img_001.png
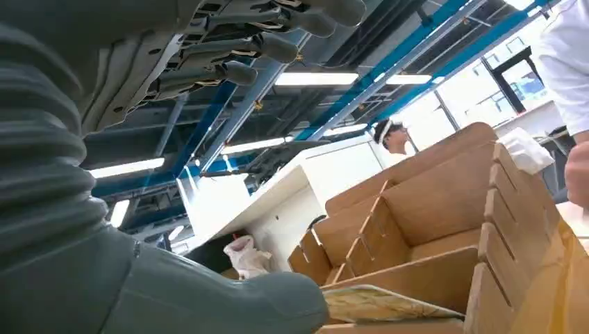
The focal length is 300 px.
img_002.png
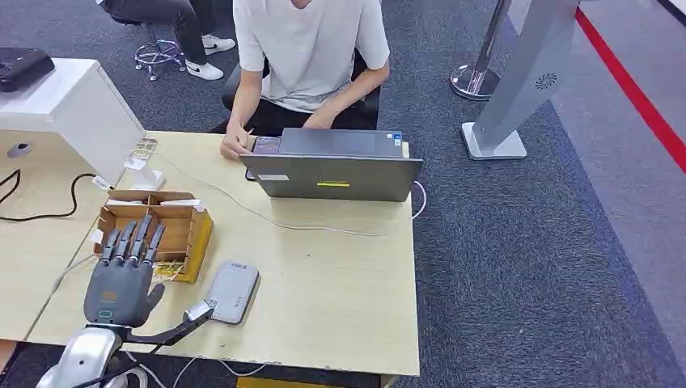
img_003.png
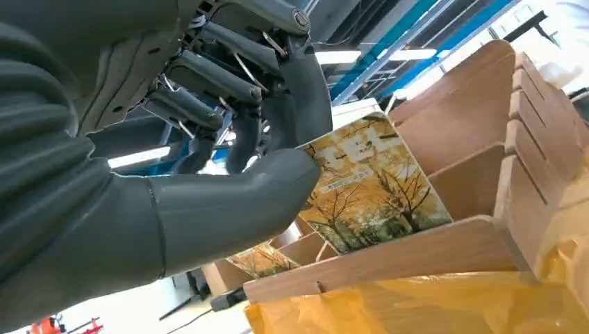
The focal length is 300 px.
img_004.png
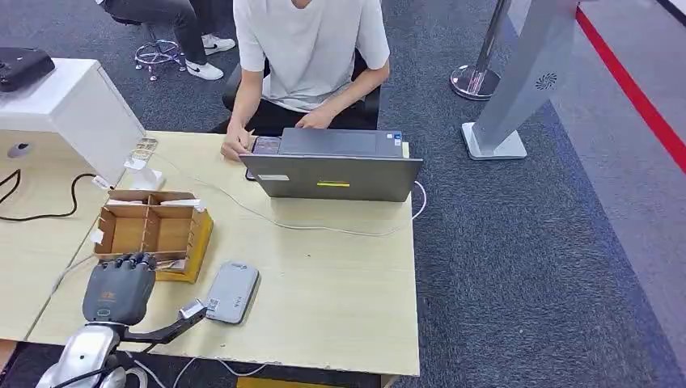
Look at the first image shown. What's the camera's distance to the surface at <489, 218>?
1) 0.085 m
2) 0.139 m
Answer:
2)
